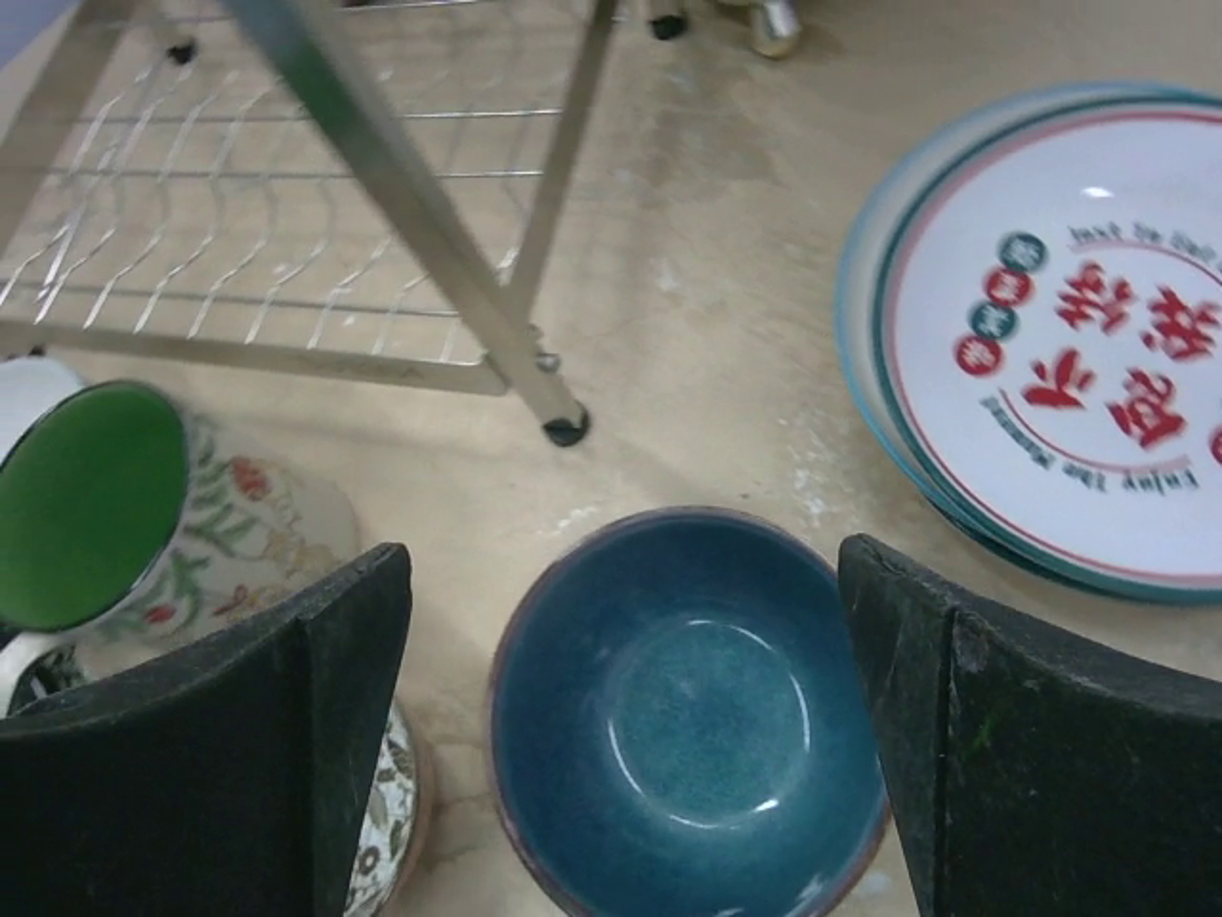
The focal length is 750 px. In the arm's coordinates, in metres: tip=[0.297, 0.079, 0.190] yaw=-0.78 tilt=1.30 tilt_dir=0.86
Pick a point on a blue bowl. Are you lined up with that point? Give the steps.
Blue bowl: pixel (684, 753)
Going straight down, the gripper lands at: (726, 665)
Offset right in the image: about -0.019 m
Offset up in the image: about -0.032 m
Image right, in the arm's axes = (cos(yaw), sin(yaw)) = (cos(-0.78), sin(-0.78)) = (0.711, -0.703)
Image up, in the arm's axes = (-sin(yaw), cos(yaw)) = (0.703, 0.711)
Move = offset right * image right + offset up * image up = -0.019 * (0.711, -0.703) + (-0.032) * (0.703, 0.711) = (-0.036, -0.009) m
Goal = tip + move = (0.297, 0.079) + (-0.036, -0.009) = (0.261, 0.070) m
Distance to move = sqrt((-0.036)^2 + (-0.009)^2) = 0.037 m
Lined up (within 0.02 m)? 0.037 >= 0.02, so no
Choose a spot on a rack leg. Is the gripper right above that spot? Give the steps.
Rack leg: pixel (294, 33)
Going straight down, the gripper lands at: (726, 665)
Offset right in the image: about -0.062 m
Offset up in the image: about 0.111 m
Image right, in the arm's axes = (cos(yaw), sin(yaw)) = (cos(-0.78), sin(-0.78)) = (0.711, -0.703)
Image up, in the arm's axes = (-sin(yaw), cos(yaw)) = (0.703, 0.711)
Move = offset right * image right + offset up * image up = -0.062 * (0.711, -0.703) + 0.111 * (0.703, 0.711) = (0.034, 0.123) m
Goal = tip + move = (0.297, 0.079) + (0.034, 0.123) = (0.331, 0.202) m
Distance to move = sqrt(0.034^2 + 0.123^2) = 0.128 m
Lined up (within 0.02 m)? 0.128 >= 0.02, so no
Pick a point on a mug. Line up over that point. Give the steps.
Mug: pixel (201, 516)
Going straight down, the gripper lands at: (726, 665)
Offset right in the image: about -0.181 m
Offset up in the image: about 0.049 m
Image right, in the arm's axes = (cos(yaw), sin(yaw)) = (cos(-0.78), sin(-0.78)) = (0.711, -0.703)
Image up, in the arm's axes = (-sin(yaw), cos(yaw)) = (0.703, 0.711)
Move = offset right * image right + offset up * image up = -0.181 * (0.711, -0.703) + 0.049 * (0.703, 0.711) = (-0.094, 0.162) m
Goal = tip + move = (0.297, 0.079) + (-0.094, 0.162) = (0.203, 0.241) m
Distance to move = sqrt((-0.094)^2 + 0.162^2) = 0.187 m
Lined up to begin with (within 0.02 m)? 0.187 >= 0.02, so no
